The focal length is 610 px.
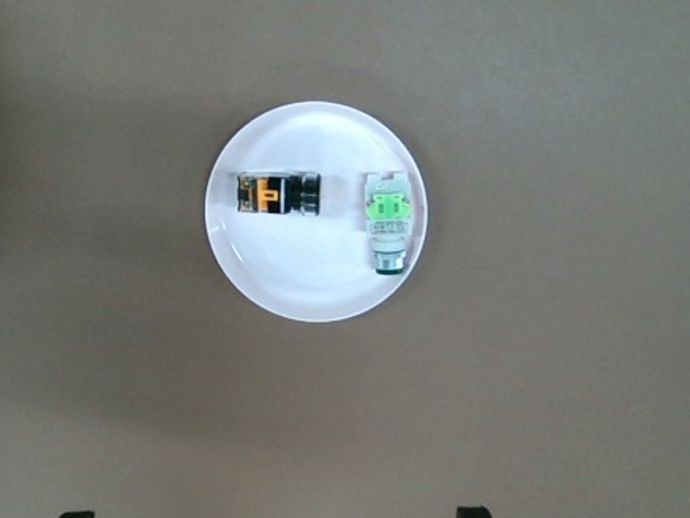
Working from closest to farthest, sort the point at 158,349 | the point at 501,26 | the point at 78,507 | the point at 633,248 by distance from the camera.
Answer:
the point at 501,26 < the point at 633,248 < the point at 158,349 < the point at 78,507

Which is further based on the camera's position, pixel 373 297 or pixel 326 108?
pixel 373 297

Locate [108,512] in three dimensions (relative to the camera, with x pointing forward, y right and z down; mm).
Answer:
(613, -249, 266)

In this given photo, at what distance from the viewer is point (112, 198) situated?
0.527 metres

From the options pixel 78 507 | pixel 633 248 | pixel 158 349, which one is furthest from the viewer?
pixel 78 507

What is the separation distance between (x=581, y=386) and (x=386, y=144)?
28.0cm

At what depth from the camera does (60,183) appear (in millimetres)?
525

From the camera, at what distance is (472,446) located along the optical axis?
1.884 feet

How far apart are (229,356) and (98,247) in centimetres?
15.3

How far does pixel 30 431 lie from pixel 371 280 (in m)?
0.380

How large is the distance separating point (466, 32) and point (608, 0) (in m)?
0.105

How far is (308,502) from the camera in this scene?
0.599m

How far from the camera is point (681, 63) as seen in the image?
1.587 ft

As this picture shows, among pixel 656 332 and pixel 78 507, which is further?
pixel 78 507

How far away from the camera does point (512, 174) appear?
1.670ft

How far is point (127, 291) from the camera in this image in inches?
21.59

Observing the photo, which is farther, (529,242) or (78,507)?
(78,507)

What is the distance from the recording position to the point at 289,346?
0.556 m

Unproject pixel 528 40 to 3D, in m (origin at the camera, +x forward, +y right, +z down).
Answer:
(0.483, 0.139, -0.167)

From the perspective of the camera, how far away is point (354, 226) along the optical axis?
521 mm

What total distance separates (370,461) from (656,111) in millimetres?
391

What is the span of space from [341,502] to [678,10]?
51.1 centimetres

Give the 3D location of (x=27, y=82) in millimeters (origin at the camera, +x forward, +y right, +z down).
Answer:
(504, -264, -147)
